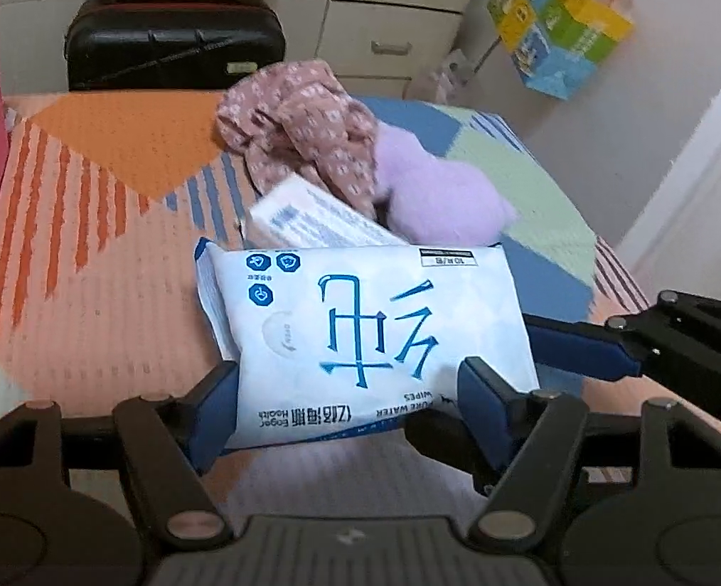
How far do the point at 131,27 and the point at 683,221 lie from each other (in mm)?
956

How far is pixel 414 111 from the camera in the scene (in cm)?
40.8

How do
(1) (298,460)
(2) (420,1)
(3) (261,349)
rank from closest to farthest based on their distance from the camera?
(3) (261,349) < (1) (298,460) < (2) (420,1)

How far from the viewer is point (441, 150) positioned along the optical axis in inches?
14.67

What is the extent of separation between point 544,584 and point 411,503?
0.153 m

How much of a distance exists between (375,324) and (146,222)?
151 mm

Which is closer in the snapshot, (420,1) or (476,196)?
(476,196)

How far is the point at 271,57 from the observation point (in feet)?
2.521

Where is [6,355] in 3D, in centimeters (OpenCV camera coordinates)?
(-14.7, 2.9, 18.6)

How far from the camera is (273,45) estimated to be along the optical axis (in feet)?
2.498

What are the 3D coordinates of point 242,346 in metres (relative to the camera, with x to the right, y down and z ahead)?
(-0.034, 0.016, 0.151)

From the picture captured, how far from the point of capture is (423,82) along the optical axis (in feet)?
3.803

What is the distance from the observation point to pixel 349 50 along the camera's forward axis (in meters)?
1.070

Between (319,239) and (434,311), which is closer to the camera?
(434,311)

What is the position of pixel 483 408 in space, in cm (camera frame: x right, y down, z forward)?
(3.0, 2.8, 12.5)

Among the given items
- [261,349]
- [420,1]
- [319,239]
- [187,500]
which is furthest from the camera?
[420,1]

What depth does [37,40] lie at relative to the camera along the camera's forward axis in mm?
758

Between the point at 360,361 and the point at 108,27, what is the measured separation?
29.16 inches

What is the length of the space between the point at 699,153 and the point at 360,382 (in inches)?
30.29

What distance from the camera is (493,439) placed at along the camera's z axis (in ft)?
0.388

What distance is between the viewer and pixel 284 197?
0.261 metres

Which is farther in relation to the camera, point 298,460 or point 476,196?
point 476,196

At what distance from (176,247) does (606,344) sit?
0.646 ft
